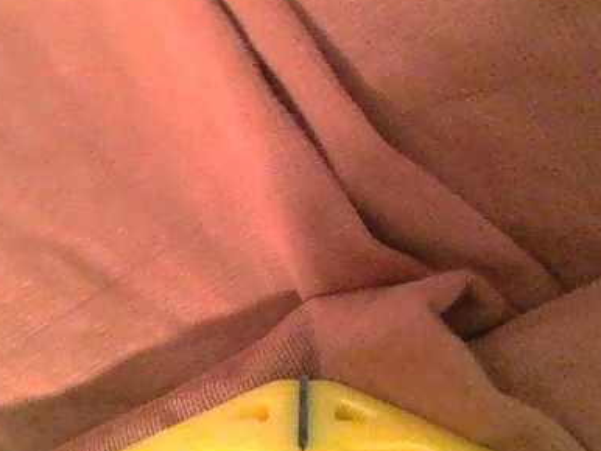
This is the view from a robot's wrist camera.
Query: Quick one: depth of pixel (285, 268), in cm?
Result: 9.9 centimetres from the camera.
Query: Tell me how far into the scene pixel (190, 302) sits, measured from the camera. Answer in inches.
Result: The camera is 4.2 inches from pixel (190, 302).
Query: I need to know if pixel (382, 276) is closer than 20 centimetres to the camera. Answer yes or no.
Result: Yes.
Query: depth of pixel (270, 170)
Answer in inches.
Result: Roughly 3.7 inches.
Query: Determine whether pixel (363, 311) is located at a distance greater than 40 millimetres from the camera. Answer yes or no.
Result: Yes.
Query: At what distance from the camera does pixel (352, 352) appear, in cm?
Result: The camera is 9.0 centimetres from pixel (352, 352).
